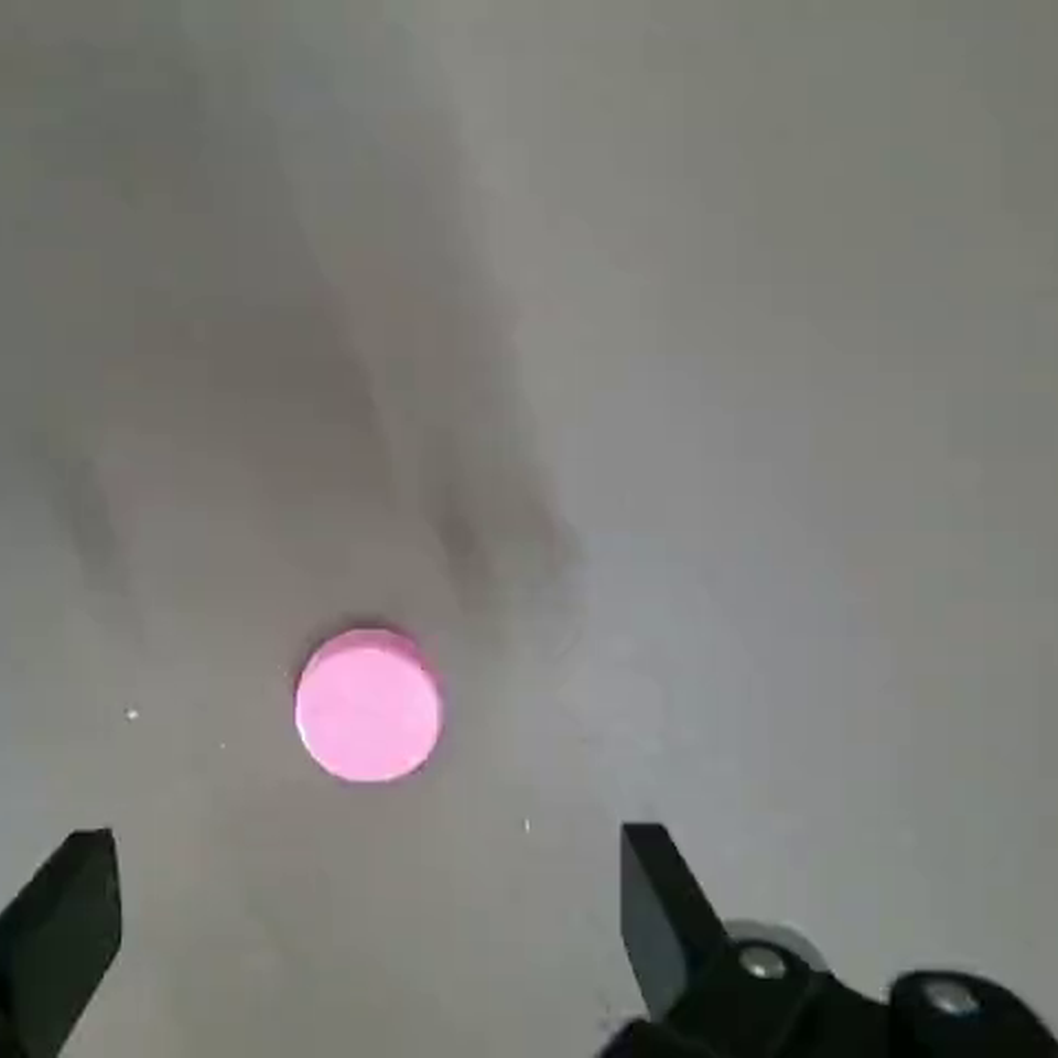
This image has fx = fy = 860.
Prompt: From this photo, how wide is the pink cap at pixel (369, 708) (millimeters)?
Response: It's about 39 mm across.

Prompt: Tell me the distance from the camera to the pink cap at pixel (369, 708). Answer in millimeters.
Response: I'd estimate 224 mm.

